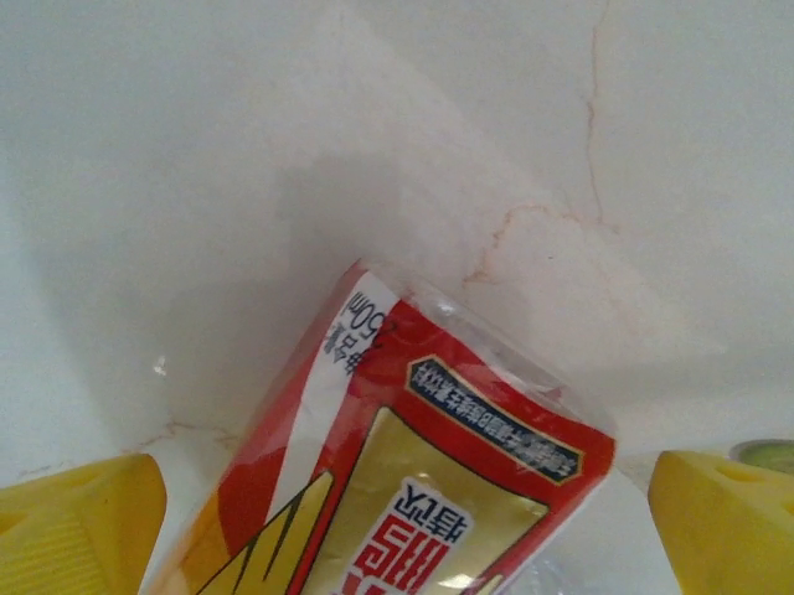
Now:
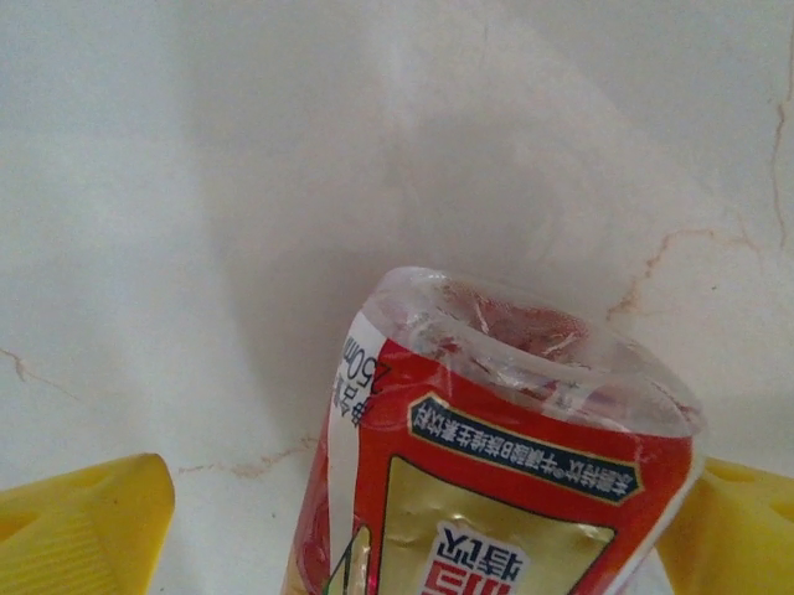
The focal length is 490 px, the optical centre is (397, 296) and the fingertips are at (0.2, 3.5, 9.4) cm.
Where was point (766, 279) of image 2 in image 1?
[590, 249]
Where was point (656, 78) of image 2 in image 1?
[486, 76]
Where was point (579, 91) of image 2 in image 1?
[422, 85]
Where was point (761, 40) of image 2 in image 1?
[566, 43]
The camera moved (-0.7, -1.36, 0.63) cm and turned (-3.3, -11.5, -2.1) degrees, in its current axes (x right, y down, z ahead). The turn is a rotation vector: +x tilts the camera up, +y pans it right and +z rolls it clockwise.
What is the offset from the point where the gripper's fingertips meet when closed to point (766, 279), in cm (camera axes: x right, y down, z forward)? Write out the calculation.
In image 1: (590, 249)
Lens distortion: small
Corrected for the turn = (590, 249) rotated by (3.3, 11.5, 2.1) degrees = (720, 223)
Shift in y = 223 - 279 = -56 px
Pixels from centre = 223 - 296 = -73 px
Depth = (focal length * move down - pixels from centre * move ahead) / shift = (490 * (-1.36) - (-73) * 0.63) / (-56) = (-666.4 - (-45.99)) / (-56) = -620.41 / (-56) = 11.1 cm
Right of the camera = (x - centre x) * depth / focal length = (766 - 397) * 11.1 / 490 = 8.4 cm
Down from the camera = (y - centre y) * depth / focal length = (279 - 296) * 11.1 / 490 = -0.4 cm
Offset = (right, down, depth) - fingertips = (8.4, -0.4, 11.1) - (0.2, 3.5, 9.4) = (8.2, -3.9, 1.7) cm
Would the fingertips close on that exact spot? no
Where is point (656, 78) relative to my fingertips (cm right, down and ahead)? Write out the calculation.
In image 1: (486, 76)
Lens distortion: small
Corrected for the turn = (486, 76) rotated by (3.3, 11.5, 2.1) degrees = (607, 32)
Shift in x = 607 - 656 = -49 px
Pixels from centre = 607 - 397 = 210 px
Depth = (focal length * move right - pixels from centre * move ahead) / shift = (490 * (-0.7) - 210 * 0.63) / (-49) = (-343 - 132.3) / (-49) = -475.3 / (-49) = 9.7 cm
Right of the camera = (x - centre x) * depth / focal length = (656 - 397) * 9.7 / 490 = 5.1 cm
Down from the camera = (y - centre y) * depth / focal length = (78 - 296) * 9.7 / 490 = -4.3 cm
Offset = (right, down, depth) - fingertips = (5.1, -4.3, 9.7) - (0.2, 3.5, 9.4) = (4.9, -7.8, 0.3) cm
Would the fingertips close on that exact spot? no
